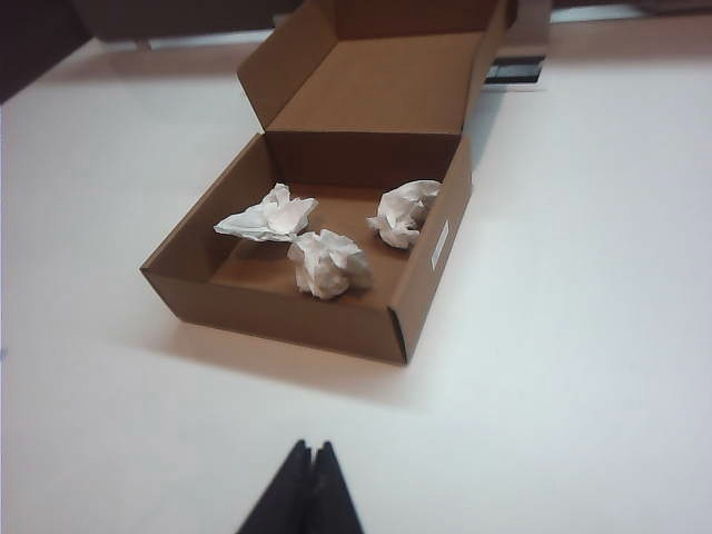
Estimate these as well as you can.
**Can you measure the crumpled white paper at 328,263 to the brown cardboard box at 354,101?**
7.5 inches

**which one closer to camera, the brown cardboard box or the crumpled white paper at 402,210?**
the crumpled white paper

